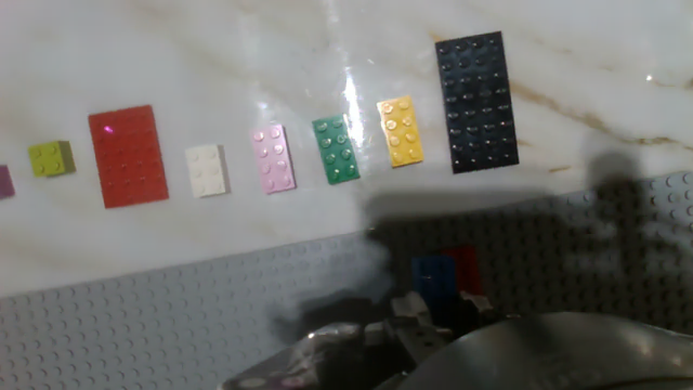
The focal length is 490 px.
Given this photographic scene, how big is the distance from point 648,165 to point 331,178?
154 mm

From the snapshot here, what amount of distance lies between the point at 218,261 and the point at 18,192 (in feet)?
0.350

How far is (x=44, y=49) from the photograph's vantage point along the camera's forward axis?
244 millimetres

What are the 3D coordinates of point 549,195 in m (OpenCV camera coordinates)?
(0.096, -0.001, 0.242)

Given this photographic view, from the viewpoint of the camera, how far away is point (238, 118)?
0.244m

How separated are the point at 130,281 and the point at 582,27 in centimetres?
25.4

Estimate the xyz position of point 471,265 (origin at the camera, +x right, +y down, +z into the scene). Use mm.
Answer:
(57, 32, 235)

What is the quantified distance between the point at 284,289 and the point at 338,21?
136 millimetres

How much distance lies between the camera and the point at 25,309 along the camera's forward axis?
0.251 meters

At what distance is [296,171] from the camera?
245 mm

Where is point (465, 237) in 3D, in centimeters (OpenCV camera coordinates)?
(5.5, 2.0, 24.4)

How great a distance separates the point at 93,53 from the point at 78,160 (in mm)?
54

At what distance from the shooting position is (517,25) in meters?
0.237

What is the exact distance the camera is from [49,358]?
0.251 m

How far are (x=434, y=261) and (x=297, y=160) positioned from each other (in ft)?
0.279

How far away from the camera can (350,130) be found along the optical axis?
0.243 meters

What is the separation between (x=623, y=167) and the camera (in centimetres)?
24.0

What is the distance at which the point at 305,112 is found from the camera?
0.243 metres
